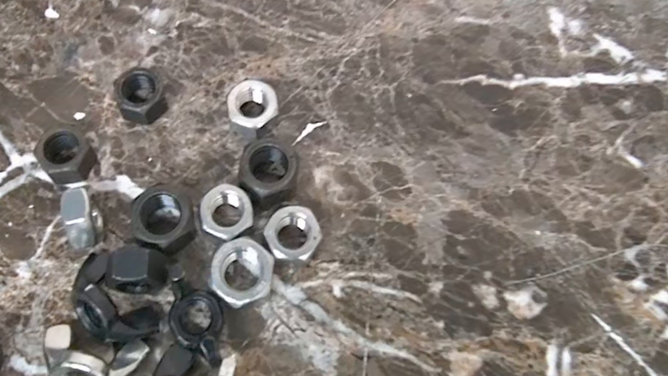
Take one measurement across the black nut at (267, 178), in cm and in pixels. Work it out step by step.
Actual span ≈ 2.7 cm
Edges: (267, 139), (267, 208)
Apparent span = 208 - 139 = 69 px
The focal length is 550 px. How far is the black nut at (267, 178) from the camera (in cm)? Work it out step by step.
Depth = focal length · actual span / apparent span = 550 · 2.7 / 69 = 21.5 cm
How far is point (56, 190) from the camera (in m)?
0.23
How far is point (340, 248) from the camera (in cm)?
22.6
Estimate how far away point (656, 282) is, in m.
0.22
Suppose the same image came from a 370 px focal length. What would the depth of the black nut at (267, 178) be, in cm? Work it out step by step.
Depth = focal length · actual span / apparent span = 370 · 2.7 / 69 = 14.5 cm
